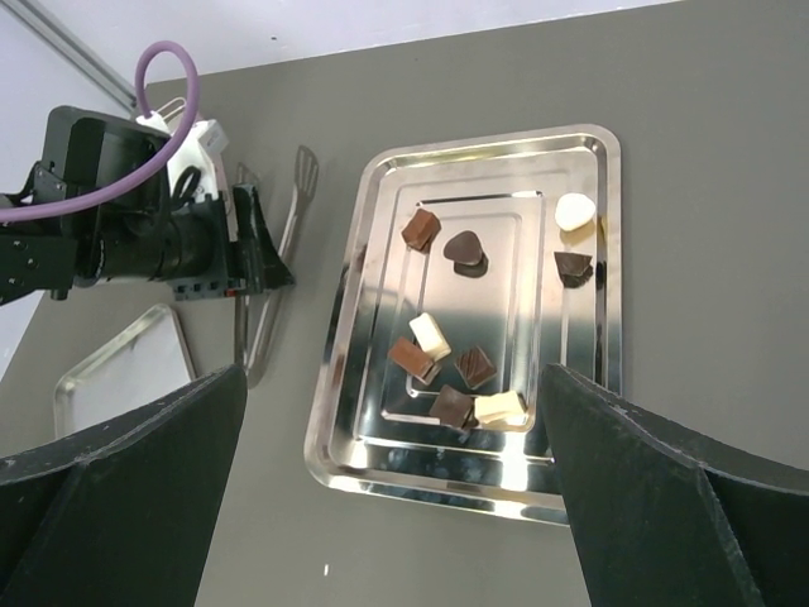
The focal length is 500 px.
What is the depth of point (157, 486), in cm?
9.5
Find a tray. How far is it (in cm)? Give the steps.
Pixel: (374, 441)
Endpoints: (339, 286), (619, 332)
Apparent span = √((619 - 339)² + (332 - 286)²) = 284 px
Physical span ≈ 26.2 cm
Depth = focal length × physical span / apparent span = 500 × 26.2 / 284 = 46.1 cm
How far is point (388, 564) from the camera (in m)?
0.385
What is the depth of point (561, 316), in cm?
40.9
